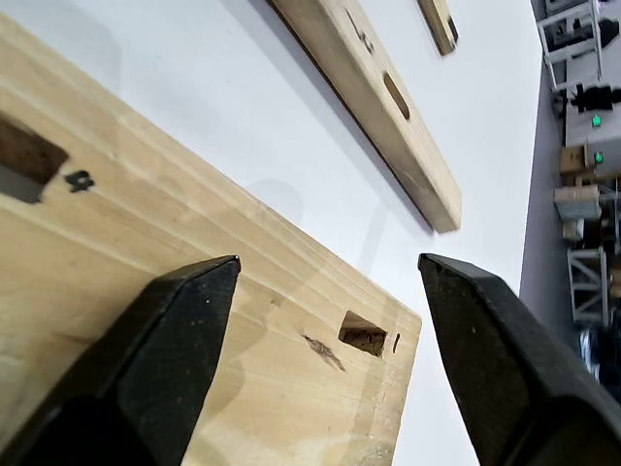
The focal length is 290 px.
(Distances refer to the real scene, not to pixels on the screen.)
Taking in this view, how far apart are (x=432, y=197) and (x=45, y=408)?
0.671ft

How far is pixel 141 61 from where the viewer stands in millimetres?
100

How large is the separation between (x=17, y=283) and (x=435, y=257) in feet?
0.35

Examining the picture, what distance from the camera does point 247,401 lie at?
0.10 meters

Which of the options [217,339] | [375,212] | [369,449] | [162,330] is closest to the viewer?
[162,330]

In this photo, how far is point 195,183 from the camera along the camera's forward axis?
92 mm

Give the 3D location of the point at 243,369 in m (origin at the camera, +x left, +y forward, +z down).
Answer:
(0.027, 0.099, 0.041)

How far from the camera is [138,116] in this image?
3.23 inches

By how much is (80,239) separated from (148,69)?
2.59 inches

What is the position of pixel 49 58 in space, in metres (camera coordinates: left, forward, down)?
(0.065, 0.069, -0.045)

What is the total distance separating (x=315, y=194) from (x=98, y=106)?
93 mm

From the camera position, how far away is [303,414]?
0.369ft

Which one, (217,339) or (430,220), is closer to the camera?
(217,339)

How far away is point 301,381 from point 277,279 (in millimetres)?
41

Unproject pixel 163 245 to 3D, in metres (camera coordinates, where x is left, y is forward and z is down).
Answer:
(0.046, 0.085, -0.001)

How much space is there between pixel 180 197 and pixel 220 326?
4.1 centimetres

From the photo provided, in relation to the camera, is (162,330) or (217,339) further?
(217,339)

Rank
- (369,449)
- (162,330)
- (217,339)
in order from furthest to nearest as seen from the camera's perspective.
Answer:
(369,449), (217,339), (162,330)

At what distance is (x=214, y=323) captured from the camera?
8.4 centimetres

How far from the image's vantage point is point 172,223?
87mm

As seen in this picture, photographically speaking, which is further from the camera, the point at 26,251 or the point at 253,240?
the point at 253,240

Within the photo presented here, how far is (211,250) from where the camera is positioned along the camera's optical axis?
95 millimetres

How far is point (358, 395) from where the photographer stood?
132mm
